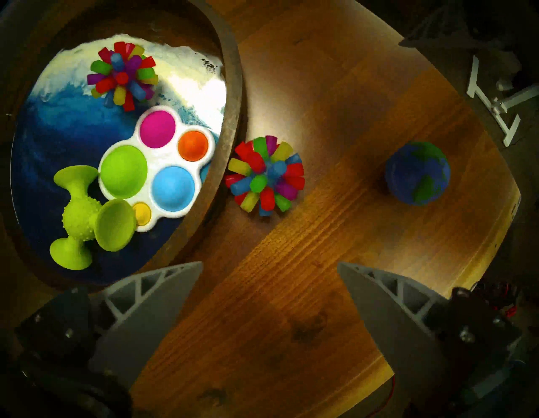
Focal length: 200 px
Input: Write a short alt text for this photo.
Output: Colourful toys in and beside an oval tray on a wooden table, seen between two gripper fingers.
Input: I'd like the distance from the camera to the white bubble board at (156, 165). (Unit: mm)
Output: 211 mm
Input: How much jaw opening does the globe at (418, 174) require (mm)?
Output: 62 mm
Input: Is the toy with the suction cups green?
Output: Yes, it's bright green.
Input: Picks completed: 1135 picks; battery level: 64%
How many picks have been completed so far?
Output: 1135 picks
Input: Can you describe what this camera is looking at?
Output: A wooden table holds an oval tray with a blue and white inside, and in the tray are a multicoloured spiky ball, a white bubble toy and a green toy with suction cups. Another spiky ball and a blue and green ball sit on the table outside the tray. Two dark gripper fingers reach in from the bottom of the view.
